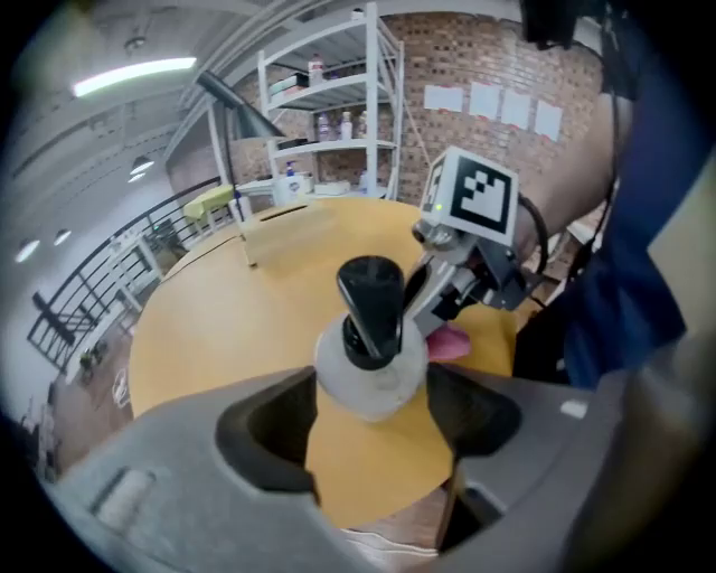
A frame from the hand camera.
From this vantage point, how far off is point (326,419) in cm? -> 15.2
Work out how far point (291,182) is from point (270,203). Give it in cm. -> 221.9
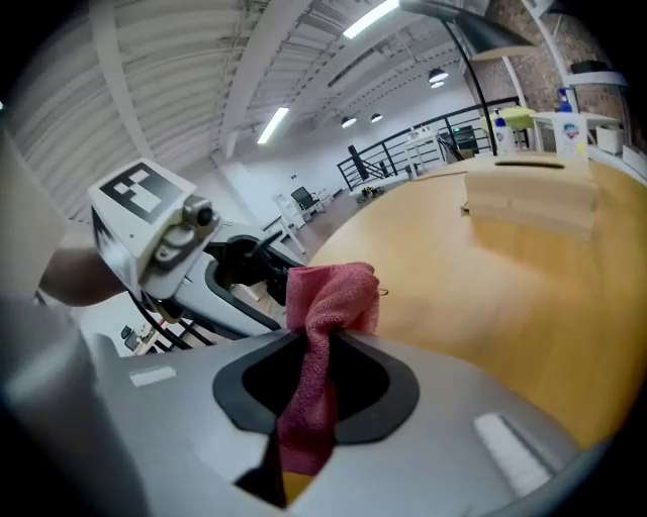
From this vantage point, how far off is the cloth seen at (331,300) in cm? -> 10.6
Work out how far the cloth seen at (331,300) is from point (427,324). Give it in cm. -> 13.8
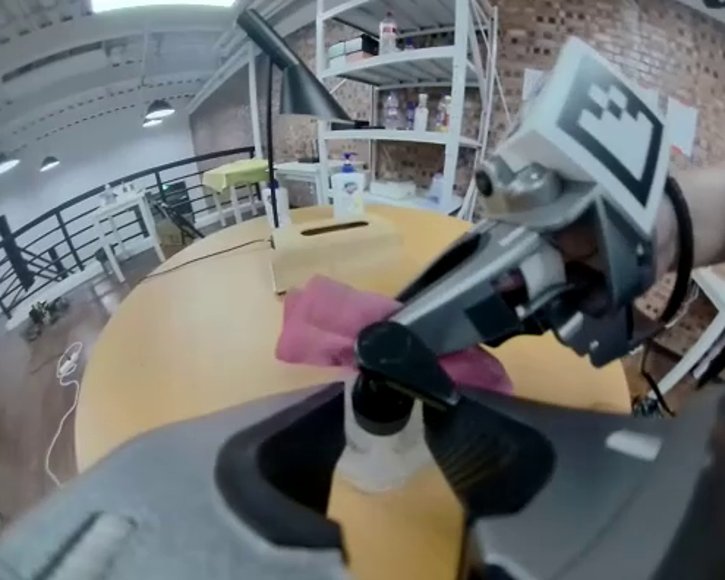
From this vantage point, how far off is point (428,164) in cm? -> 152.1
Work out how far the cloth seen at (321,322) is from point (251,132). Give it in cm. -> 393.1
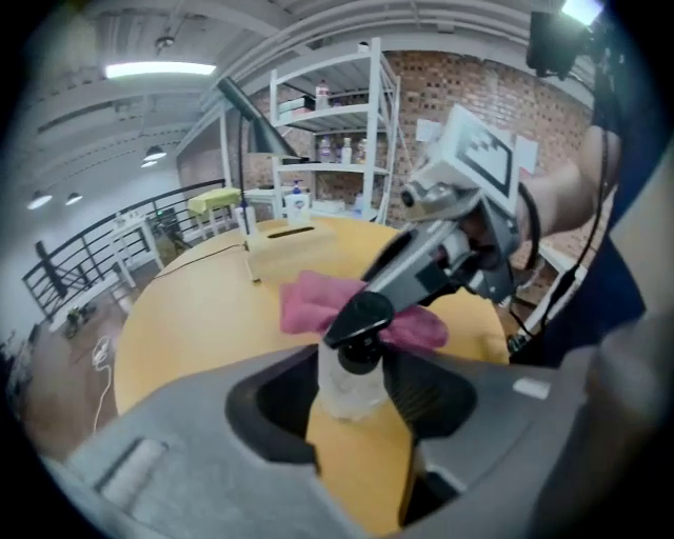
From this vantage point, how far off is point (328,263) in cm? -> 42.9
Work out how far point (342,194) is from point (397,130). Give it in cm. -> 90.0
